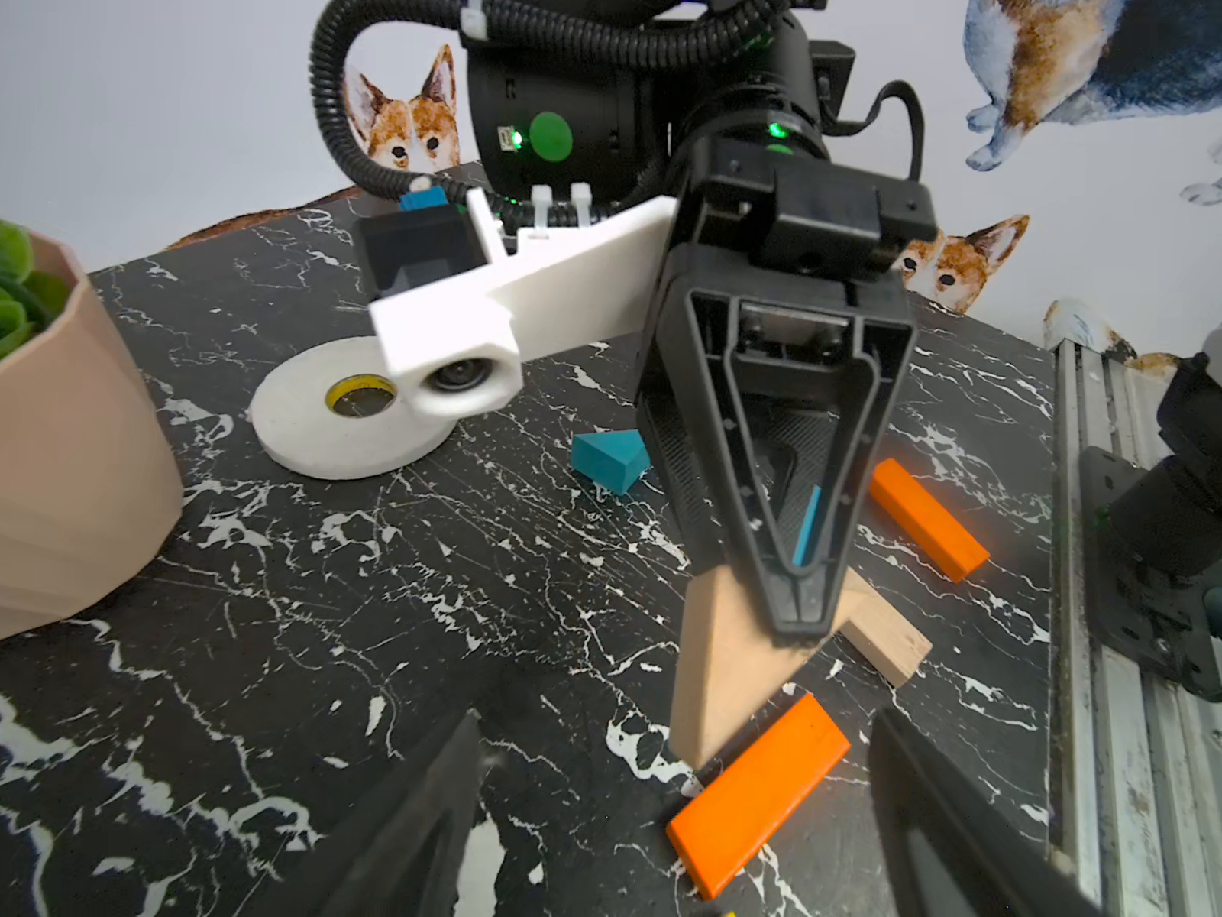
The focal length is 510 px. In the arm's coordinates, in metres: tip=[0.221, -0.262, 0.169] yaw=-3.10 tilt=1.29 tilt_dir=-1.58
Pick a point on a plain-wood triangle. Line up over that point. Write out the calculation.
Plain-wood triangle: pixel (727, 658)
Where the gripper would land: (607, 889)
Offset right in the picture ≈ 0.012 m
Offset up in the picture ≈ 0.018 m
Picture right, in the arm's axes = (cos(yaw), sin(yaw)) = (cos(-3.10), sin(-3.10)) = (-0.999, -0.042)
Picture up, in the arm's axes = (-sin(yaw), cos(yaw)) = (0.042, -0.999)
Move = offset right · picture right + offset up · picture up = 0.012 · (-0.999, -0.042) + 0.018 · (0.042, -0.999) = (-0.011, -0.018) m
Target = tip + move = (0.221, -0.262) + (-0.011, -0.018) = (0.210, -0.280) m
Distance to move = √((-0.011)² + (-0.018)²) = 0.021 m
Lined up already (within 0.02 m)? 0.021 ≥ 0.02, so no
